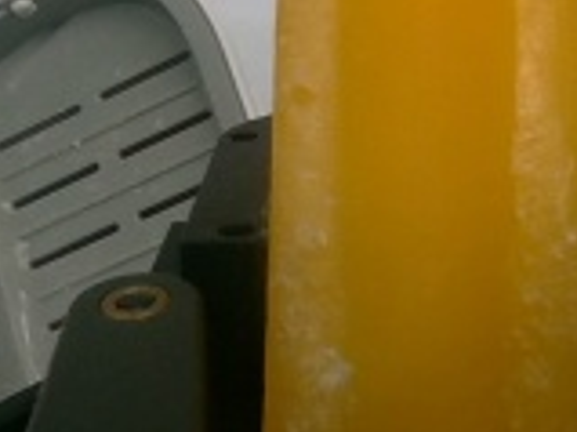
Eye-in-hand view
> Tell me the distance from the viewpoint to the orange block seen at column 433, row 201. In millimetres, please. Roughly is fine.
The scene depth at the orange block seen at column 433, row 201 is 73 mm.
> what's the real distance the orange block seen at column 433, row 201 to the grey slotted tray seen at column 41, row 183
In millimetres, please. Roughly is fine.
Measured in 3D, the distance from the orange block seen at column 433, row 201 to the grey slotted tray seen at column 41, row 183 is 149 mm.
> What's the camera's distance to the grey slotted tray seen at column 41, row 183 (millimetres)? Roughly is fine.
The distance from the camera to the grey slotted tray seen at column 41, row 183 is 203 mm.
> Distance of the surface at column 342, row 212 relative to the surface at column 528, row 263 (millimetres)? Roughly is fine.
Going straight from the surface at column 528, row 263 to the surface at column 342, row 212 covers 18 mm.
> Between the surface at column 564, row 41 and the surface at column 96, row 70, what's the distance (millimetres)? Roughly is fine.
The estimated distance from the surface at column 96, row 70 to the surface at column 564, row 41 is 148 mm.
